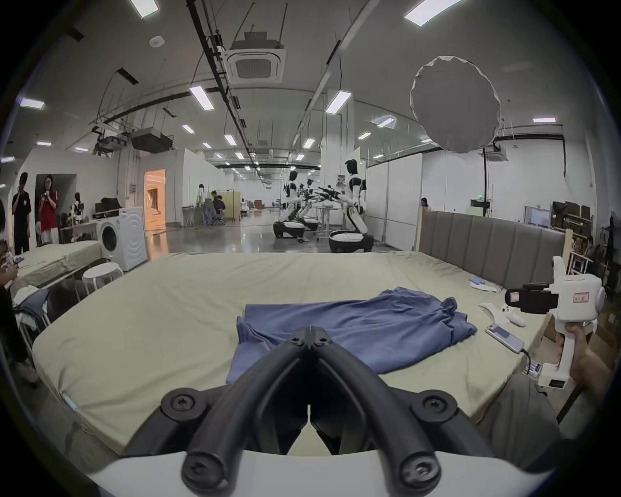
Query: How far back from the lens is the spot at [190, 311] (meters)? Number only.
Result: 0.46
Query: is the camera less than 0.96 meters away from the spot at [399, 256]
True or false?
Result: false
Query: Guess how far the spot at [309, 109] is from the lens. Use meters. Number only.
Result: 5.35
Query: In this image, which is closer: the spot at [159, 206] or the spot at [167, 138]?
Result: spot at [167, 138]
Query: Figure out whether the spot at [268, 116] or the spot at [419, 244] is nearer the camera.
Result: spot at [419, 244]
Query: I'm wondering how far the spot at [268, 116] is from the spot at [419, 244]. Use meters. Number only.
Result: 8.12
